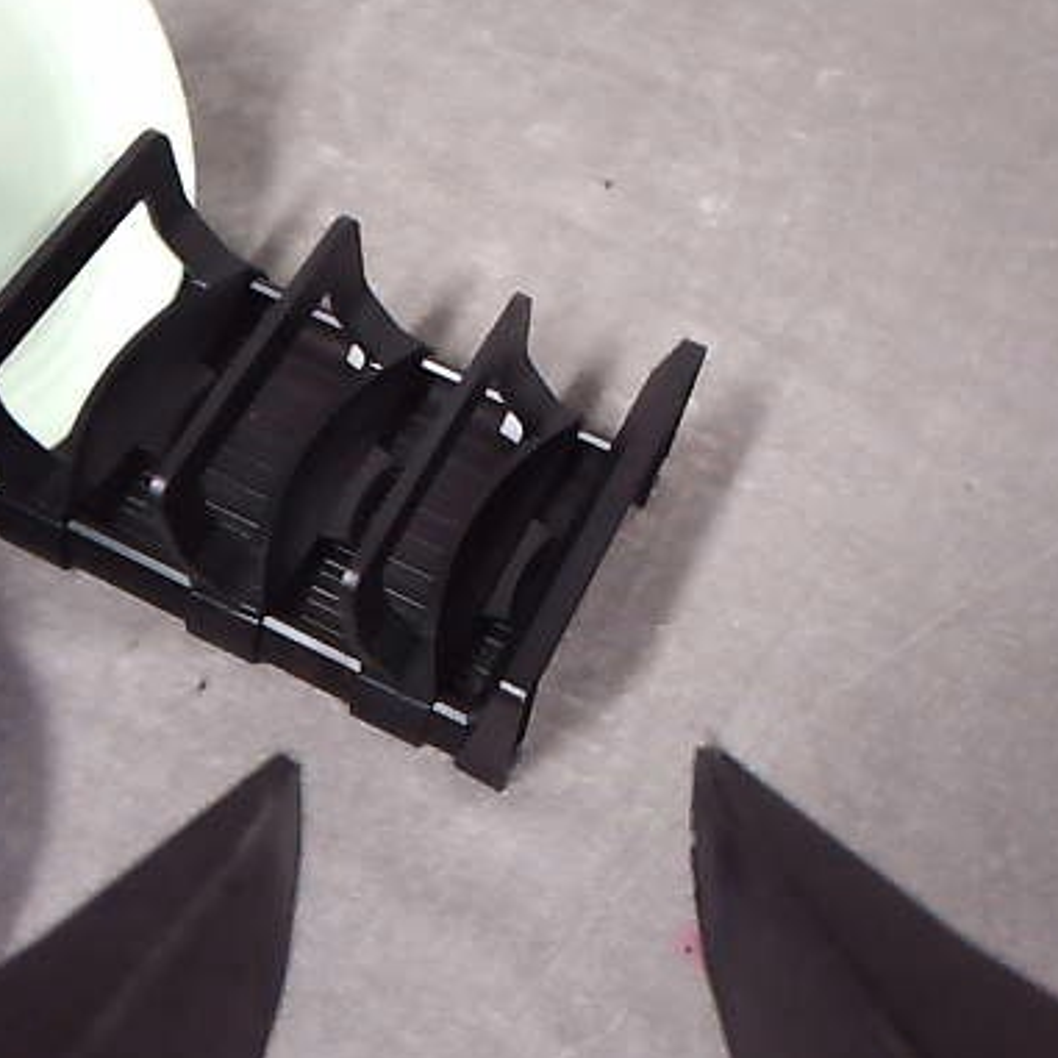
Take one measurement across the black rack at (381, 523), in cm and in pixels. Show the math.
Real size ≈ 17.5 cm
Edge pixels: (14, 275), (596, 565)
Apparent size = √((596 − 14)² + (565 − 275)²) = 650 px
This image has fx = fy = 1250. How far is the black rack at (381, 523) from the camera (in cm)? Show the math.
Depth = focal length × real size / apparent size = 1250 × 17.5 / 650 = 33.7 cm
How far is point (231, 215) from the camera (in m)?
0.46
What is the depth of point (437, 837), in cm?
35.7
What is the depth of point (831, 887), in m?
0.09
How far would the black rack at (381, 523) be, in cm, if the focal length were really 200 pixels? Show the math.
Depth = focal length × real size / apparent size = 200 × 17.5 / 650 = 5.4 cm
